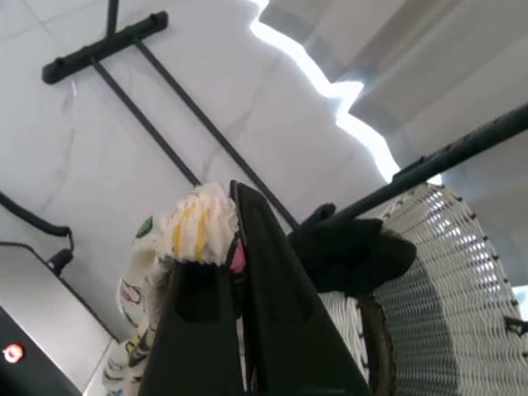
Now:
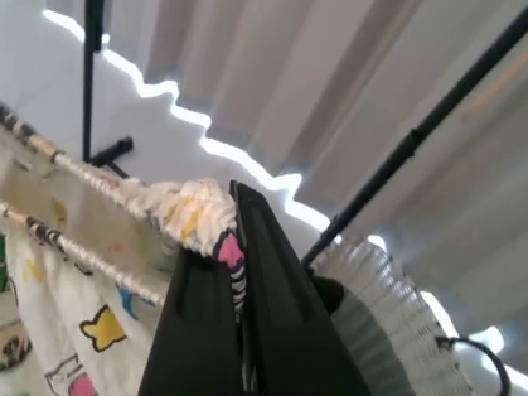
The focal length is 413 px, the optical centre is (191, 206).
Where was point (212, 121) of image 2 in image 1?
[270, 1]
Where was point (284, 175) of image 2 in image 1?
[343, 82]
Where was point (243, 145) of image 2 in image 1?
[302, 38]
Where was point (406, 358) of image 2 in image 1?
[459, 326]
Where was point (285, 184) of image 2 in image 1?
[341, 93]
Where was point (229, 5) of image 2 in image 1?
out of view
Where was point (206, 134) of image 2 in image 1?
[259, 16]
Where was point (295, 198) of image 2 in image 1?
[350, 111]
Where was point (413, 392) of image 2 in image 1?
[458, 362]
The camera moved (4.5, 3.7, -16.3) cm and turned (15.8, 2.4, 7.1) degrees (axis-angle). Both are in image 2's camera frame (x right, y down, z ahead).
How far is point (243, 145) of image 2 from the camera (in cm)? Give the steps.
Match in image 1: (302, 38)
Lens distortion: small
Without the rotation = (302, 38) rotated by (-15.8, -2.4, -7.1) degrees = (263, 151)
Disparity in x = 263 - 243 = 20 px
Pixels from centre = 263 - 191 = 72 px
Depth = (focal length * move right - pixels from centre * move ahead) / disparity = (413 * 4.5 - 72 * (-16.3)) / 20 = (1858.5 - (-1173.6)) / 20 = 3032.1 / 20 = 151.6 cm
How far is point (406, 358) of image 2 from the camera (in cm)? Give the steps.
Match in image 1: (459, 326)
Lens distortion: too large to triangulate
Depth by eye: about 82.1 cm
